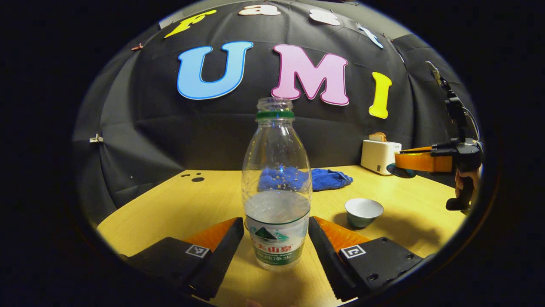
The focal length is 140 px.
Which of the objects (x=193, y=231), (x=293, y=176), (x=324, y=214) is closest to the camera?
(x=293, y=176)

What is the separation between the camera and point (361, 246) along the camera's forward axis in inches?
2.33

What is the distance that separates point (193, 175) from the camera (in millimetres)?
508

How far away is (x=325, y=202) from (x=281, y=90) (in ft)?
1.486

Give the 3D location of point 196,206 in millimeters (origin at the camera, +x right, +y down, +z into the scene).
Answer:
(-195, 151, 291)

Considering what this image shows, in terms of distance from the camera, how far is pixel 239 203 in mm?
329

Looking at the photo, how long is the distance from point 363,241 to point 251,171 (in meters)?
0.113

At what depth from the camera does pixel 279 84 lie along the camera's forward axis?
464mm

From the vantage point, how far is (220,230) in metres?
0.105

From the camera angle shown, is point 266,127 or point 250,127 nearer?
point 266,127

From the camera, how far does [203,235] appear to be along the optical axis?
9.2cm

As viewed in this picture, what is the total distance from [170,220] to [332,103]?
0.703 meters

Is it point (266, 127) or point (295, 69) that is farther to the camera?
point (295, 69)

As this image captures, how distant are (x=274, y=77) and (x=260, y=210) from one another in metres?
0.518

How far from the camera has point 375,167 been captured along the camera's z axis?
0.527 meters

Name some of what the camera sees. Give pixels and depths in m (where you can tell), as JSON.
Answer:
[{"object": "open teacup", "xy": [363, 211]}, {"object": "white toaster", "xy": [380, 156], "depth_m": 0.495}, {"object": "wooden table", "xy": [170, 201], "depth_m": 0.290}, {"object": "blue cloth", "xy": [329, 178], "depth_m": 0.419}]

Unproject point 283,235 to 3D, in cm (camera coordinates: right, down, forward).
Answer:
(0.9, 7.8, 9.7)

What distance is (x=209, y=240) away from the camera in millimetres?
85
